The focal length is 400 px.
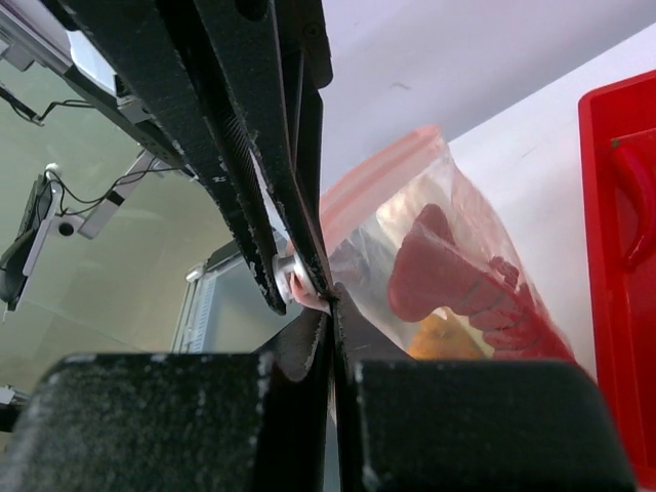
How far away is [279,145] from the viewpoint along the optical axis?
0.104 metres

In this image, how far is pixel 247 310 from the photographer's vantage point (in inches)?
31.81

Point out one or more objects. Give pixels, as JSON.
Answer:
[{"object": "pink zipper strip", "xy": [377, 180]}]

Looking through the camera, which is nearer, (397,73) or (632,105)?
(632,105)

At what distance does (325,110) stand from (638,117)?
0.471 m

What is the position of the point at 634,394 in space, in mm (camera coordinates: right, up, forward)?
(272, -131, 357)

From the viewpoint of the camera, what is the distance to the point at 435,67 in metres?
0.683

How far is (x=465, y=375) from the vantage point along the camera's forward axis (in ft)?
0.113

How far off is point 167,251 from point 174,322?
412mm

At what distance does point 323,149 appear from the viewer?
79.7cm

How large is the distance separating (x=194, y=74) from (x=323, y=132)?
0.692 metres

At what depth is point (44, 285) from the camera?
1.311 metres

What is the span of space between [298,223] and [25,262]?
0.564 metres

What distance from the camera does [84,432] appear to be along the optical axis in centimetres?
3.1

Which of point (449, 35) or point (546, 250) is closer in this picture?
point (546, 250)

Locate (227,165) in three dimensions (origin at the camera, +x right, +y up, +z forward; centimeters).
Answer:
(-2.9, 2.3, 11.0)

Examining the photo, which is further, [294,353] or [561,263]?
[561,263]

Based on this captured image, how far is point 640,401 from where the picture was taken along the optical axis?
353 millimetres
